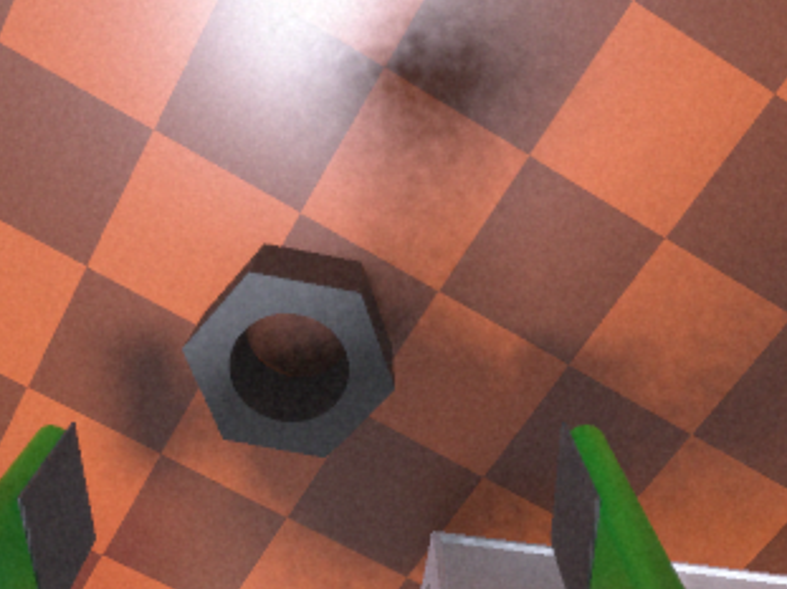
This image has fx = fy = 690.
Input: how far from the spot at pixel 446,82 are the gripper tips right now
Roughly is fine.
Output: approx 3 in
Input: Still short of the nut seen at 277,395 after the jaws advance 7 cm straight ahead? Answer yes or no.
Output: no
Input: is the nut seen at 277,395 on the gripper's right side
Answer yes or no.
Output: no
